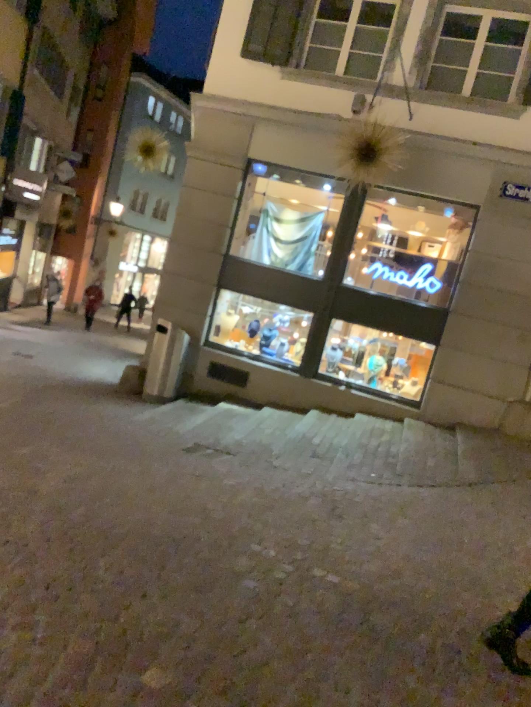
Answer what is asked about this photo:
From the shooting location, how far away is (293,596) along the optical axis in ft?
9.58

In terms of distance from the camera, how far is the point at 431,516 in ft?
15.2

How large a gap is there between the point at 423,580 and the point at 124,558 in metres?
1.68

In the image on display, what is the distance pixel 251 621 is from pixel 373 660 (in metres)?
0.54

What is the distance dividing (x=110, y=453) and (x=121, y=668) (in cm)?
297

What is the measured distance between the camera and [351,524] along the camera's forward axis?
13.7 ft

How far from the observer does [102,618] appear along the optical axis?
2.43m

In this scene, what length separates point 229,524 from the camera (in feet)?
12.5

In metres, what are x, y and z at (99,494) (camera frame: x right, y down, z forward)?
(-1.10, 0.99, 3.96)

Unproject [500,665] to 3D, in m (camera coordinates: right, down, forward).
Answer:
(1.01, 1.38, 2.55)

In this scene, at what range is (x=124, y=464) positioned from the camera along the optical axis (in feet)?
15.7

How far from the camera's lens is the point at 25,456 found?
175 inches

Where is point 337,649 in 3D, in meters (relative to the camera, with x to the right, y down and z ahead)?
(0.31, 1.28, 2.50)

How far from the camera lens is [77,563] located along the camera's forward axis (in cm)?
291

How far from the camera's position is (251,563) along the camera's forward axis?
3.25 m
